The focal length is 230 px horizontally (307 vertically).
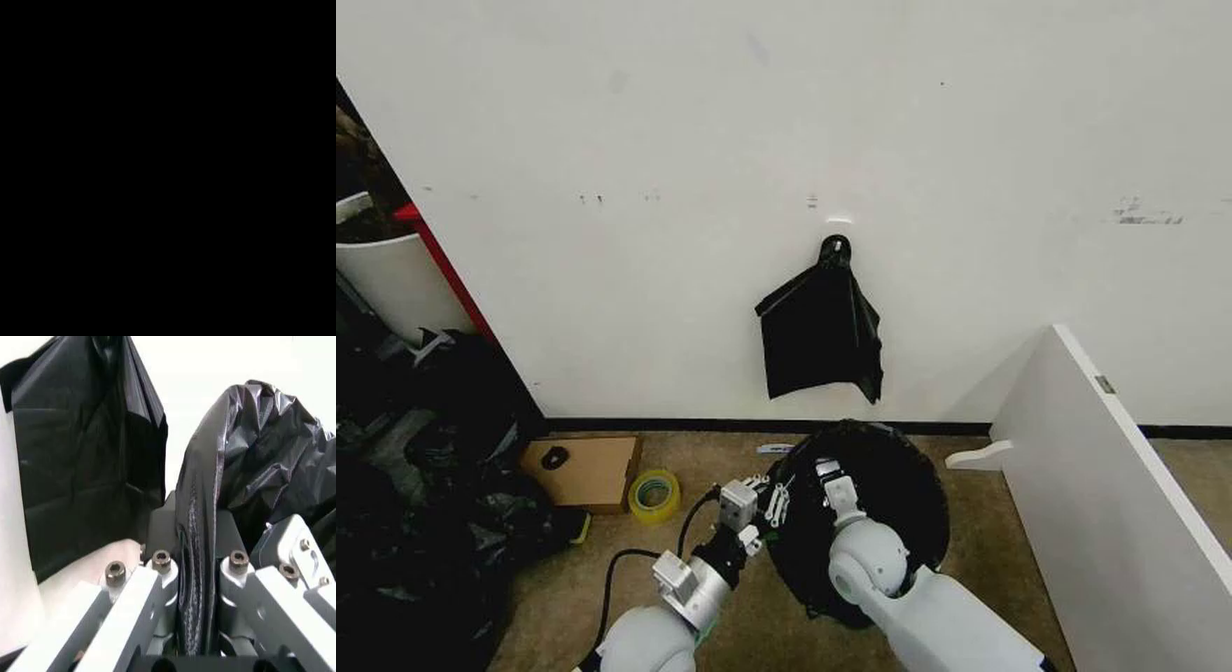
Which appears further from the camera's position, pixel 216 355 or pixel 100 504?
pixel 216 355

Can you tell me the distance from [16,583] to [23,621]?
0.075 m

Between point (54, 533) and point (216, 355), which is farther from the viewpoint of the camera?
point (216, 355)

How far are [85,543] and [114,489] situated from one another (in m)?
0.107

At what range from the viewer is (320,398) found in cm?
94.1

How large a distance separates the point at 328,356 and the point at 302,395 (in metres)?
0.178

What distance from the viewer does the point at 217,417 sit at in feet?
0.396

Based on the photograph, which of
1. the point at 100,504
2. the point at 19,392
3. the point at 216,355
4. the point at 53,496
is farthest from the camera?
the point at 216,355

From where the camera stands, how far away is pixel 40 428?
369 mm

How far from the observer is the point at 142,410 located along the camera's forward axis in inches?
15.42

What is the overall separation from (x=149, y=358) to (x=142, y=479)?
0.621ft

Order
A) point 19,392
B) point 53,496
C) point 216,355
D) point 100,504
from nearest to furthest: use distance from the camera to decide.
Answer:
point 19,392 → point 53,496 → point 100,504 → point 216,355

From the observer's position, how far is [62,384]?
0.374m

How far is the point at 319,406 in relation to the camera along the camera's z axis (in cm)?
95.3

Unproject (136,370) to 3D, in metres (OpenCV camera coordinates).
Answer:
(-0.056, -0.180, 0.408)

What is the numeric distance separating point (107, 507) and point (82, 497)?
2.40 inches

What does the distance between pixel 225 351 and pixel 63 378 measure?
0.408 m

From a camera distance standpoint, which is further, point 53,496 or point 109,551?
point 109,551

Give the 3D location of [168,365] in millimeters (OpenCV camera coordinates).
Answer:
(1, -231, 504)

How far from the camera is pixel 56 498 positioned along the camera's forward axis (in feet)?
1.367

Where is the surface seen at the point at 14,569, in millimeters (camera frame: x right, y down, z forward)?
(-298, 95, 434)

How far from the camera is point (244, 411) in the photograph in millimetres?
139

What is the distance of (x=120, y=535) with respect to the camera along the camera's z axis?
541 mm
